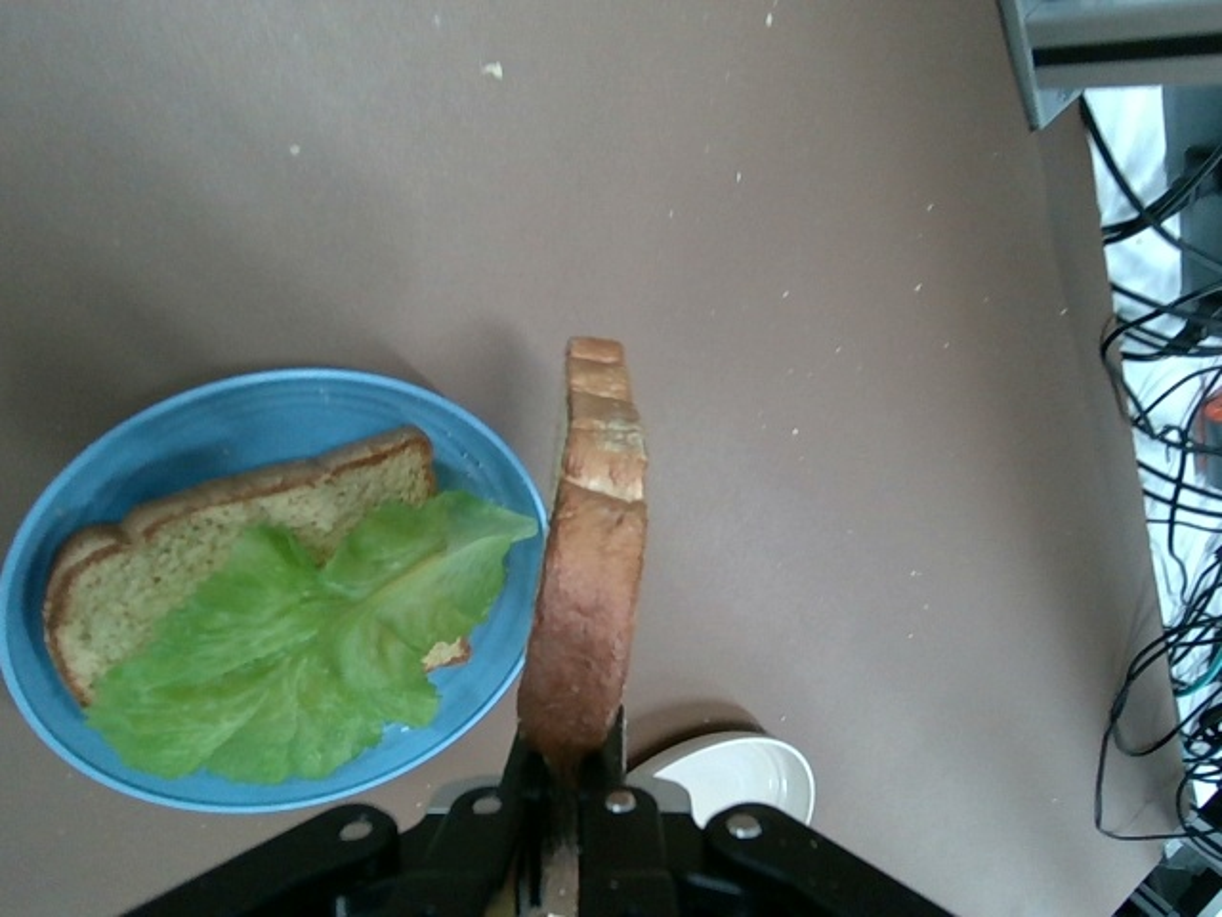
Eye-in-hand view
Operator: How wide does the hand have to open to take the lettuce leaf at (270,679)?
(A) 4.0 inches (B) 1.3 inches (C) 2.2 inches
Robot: (A)
